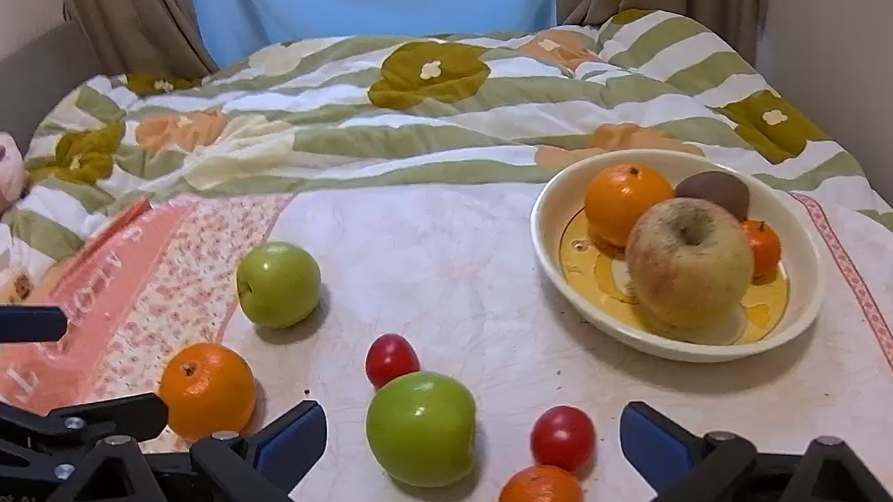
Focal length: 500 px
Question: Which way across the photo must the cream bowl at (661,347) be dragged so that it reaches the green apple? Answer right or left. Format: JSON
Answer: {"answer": "left"}

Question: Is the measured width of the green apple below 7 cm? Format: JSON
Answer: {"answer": true}

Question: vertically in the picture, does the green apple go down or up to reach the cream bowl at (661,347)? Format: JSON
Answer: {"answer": "up"}

